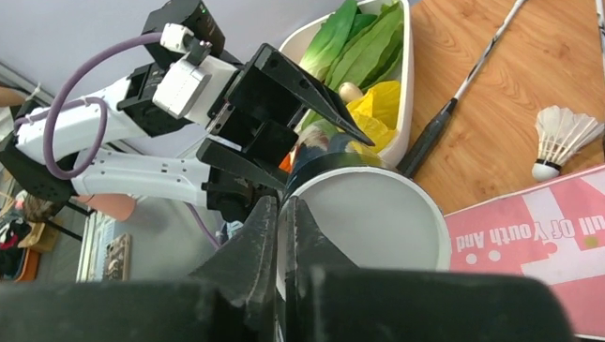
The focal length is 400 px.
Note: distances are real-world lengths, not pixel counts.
Now find how far point (583, 35) is from point (89, 120). A rough figure will do.
Best guess: 65 centimeters.
What is the distance between the camera and point (583, 35)? A rough figure will do.
I'd say 55 centimeters.
Roughly how far is point (593, 174) from point (0, 51) in the actual scene? A rough figure will do.
Around 91 centimeters, point to point.
